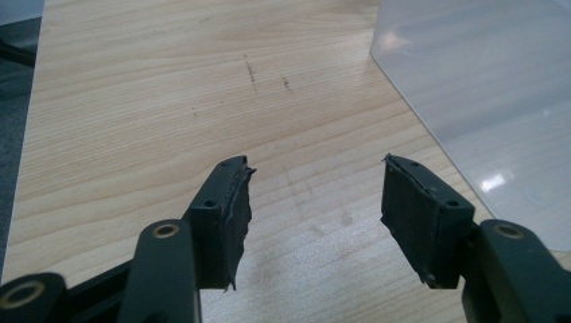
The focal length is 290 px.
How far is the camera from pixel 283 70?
0.206 metres

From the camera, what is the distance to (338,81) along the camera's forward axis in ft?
0.652

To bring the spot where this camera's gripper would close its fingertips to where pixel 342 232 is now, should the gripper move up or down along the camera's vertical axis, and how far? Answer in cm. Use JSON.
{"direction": "down", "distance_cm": 3.4}

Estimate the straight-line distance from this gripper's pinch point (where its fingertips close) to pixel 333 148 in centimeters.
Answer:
6.3

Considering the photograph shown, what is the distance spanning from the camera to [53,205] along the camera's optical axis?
15.9cm

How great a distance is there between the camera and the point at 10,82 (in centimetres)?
107.3

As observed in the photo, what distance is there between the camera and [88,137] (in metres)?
0.182

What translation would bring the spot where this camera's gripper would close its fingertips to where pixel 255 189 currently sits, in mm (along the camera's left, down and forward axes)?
(27, 13, 48)

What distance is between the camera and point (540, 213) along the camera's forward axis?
14.6 centimetres

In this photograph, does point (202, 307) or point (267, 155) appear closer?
point (202, 307)

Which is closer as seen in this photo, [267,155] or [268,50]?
[267,155]

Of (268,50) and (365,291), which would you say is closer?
(365,291)

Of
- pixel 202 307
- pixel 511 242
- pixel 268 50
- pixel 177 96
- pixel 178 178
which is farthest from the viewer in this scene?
pixel 268 50

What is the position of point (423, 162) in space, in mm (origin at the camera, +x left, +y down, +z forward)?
(-78, 1, 165)

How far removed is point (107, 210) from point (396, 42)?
0.205 meters

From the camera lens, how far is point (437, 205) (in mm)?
72

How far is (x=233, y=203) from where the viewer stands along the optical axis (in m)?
0.081

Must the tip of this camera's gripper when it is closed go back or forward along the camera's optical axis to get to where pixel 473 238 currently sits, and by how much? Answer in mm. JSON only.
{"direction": "back", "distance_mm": 41}

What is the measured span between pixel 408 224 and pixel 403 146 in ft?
0.312

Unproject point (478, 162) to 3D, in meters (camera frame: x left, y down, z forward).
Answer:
(-0.108, 0.001, 0.163)

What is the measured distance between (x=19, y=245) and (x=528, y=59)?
32.4 centimetres

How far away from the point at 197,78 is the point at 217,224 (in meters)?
0.160

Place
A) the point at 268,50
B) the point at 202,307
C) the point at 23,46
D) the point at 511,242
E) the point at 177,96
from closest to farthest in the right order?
the point at 511,242
the point at 202,307
the point at 177,96
the point at 268,50
the point at 23,46

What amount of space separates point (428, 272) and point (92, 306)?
3.13 inches

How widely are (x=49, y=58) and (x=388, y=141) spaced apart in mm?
256

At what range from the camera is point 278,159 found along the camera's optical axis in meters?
0.169

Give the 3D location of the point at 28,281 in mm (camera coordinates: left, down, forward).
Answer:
(48, 23, 54)
